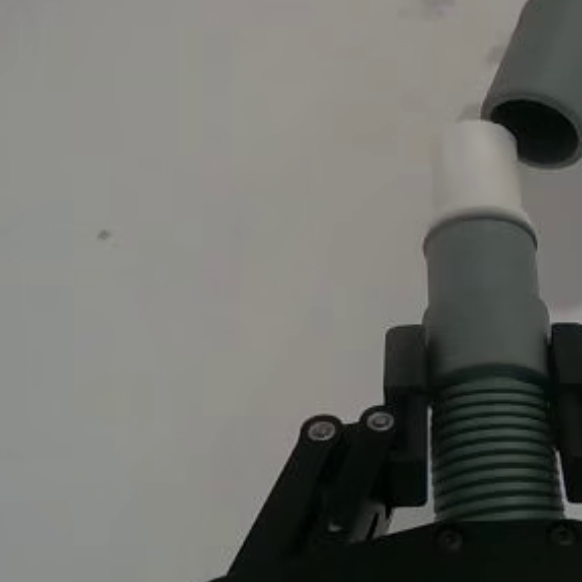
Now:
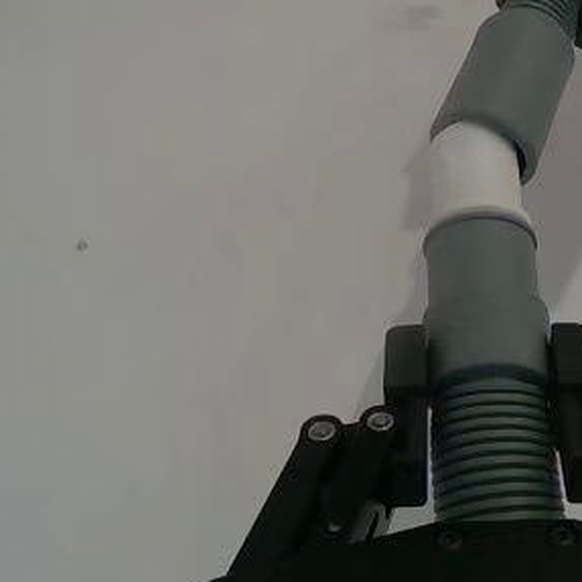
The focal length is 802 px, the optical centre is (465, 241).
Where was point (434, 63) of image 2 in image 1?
[449, 52]
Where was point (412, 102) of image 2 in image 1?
[428, 90]
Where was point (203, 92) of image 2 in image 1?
[221, 83]
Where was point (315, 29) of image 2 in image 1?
[330, 19]
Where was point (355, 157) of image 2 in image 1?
[372, 145]
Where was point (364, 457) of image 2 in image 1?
on the gripper
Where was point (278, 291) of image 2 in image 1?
[298, 278]
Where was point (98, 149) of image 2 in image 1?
[119, 140]
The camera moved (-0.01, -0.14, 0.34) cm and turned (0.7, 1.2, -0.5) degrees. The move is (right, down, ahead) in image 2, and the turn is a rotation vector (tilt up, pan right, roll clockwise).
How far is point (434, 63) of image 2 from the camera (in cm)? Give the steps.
Match in image 1: (449, 52)
Lens distortion: small
Corrected for the turn = (449, 52) rotated by (-0.7, -1.2, 0.5) degrees = (434, 62)
Shift in y = 62 - 63 = -1 px, too small to triangulate
Estimated depth ≈ 43.3 cm
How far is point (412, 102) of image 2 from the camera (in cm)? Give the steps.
Match in image 1: (428, 90)
Lens distortion: small
Corrected for the turn = (428, 90) rotated by (-0.7, -1.2, 0.5) degrees = (413, 100)
Shift in y = 100 - 102 = -2 px, too small to triangulate
Estimated depth ≈ 41.6 cm
